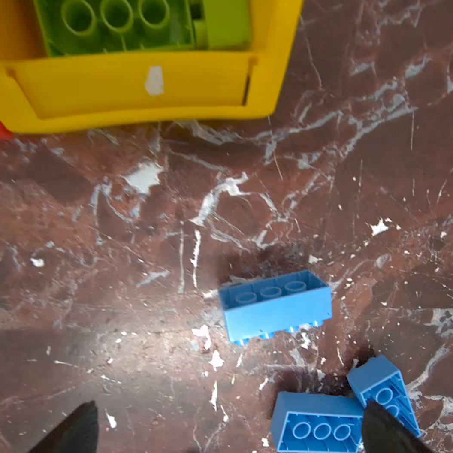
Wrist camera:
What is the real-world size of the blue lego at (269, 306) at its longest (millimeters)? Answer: ~63 mm
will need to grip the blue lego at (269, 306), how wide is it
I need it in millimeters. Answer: ~31 mm
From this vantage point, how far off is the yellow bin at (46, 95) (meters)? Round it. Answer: ~0.11 m
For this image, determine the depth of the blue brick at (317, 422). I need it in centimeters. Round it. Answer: ~21 cm
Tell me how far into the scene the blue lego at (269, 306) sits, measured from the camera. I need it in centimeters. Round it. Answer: ~16 cm
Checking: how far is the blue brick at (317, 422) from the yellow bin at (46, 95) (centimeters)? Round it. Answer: ~24 cm
